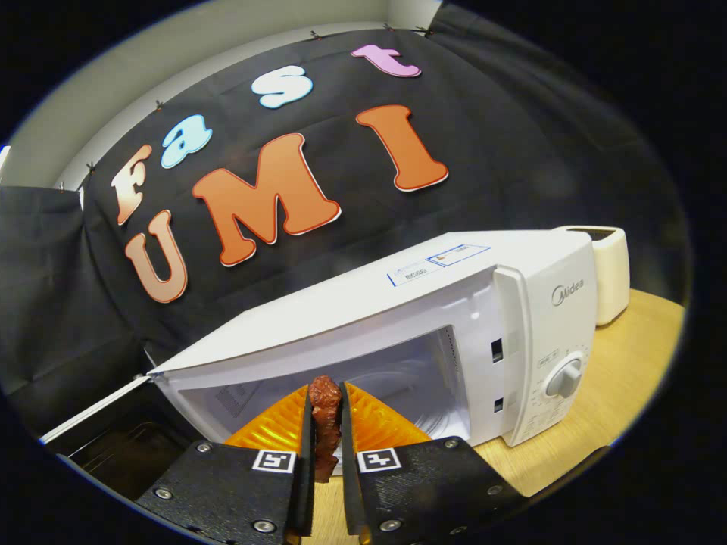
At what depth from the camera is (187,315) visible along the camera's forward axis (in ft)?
1.884

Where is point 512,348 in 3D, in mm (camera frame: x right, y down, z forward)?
(107, 58, 138)

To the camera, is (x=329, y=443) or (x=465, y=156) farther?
(x=465, y=156)

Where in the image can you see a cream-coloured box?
(606, 272)

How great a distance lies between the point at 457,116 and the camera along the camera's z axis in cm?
52.0

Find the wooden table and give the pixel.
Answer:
(602,409)

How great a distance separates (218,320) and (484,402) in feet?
2.181

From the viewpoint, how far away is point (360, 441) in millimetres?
75

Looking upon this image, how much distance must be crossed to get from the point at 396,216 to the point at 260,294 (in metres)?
0.402

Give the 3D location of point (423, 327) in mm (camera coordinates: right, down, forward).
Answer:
(39, 39, 148)

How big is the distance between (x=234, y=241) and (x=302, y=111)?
0.447 metres

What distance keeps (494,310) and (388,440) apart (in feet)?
0.372

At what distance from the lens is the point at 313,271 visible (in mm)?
568

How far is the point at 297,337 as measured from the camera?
5.91 inches

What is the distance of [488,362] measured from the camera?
0.498 ft

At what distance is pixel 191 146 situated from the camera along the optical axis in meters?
0.499

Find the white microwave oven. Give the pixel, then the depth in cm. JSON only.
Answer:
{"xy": [443, 303], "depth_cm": 14.4}

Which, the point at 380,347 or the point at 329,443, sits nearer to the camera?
the point at 329,443

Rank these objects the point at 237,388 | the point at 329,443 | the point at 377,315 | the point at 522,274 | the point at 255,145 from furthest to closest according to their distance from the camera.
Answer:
1. the point at 255,145
2. the point at 237,388
3. the point at 377,315
4. the point at 522,274
5. the point at 329,443

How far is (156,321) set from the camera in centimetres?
56.8
